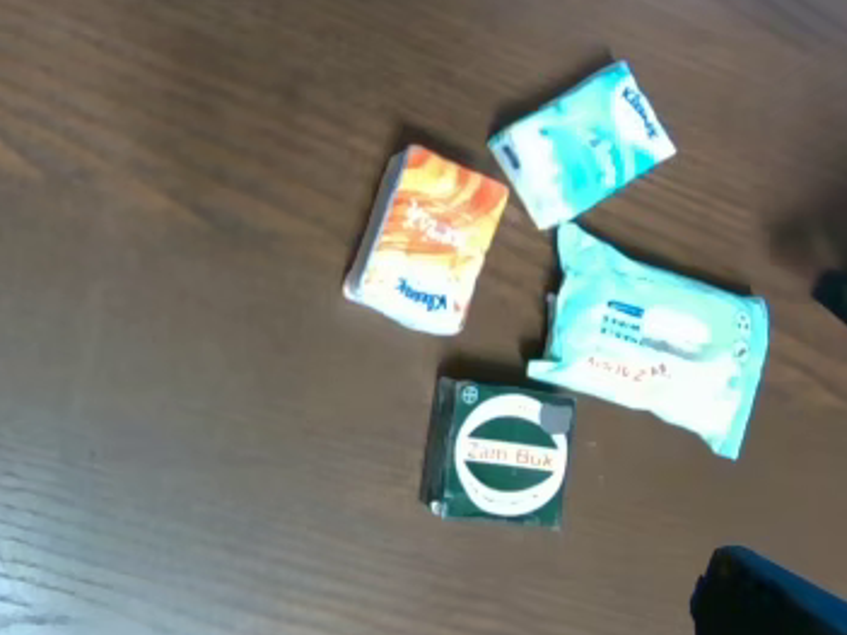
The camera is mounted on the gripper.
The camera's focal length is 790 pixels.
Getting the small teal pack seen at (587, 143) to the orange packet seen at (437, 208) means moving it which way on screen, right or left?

Left.

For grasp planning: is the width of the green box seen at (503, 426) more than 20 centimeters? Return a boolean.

False

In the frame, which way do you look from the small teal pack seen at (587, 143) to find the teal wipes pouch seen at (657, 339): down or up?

Down.

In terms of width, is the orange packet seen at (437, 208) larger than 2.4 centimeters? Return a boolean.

True

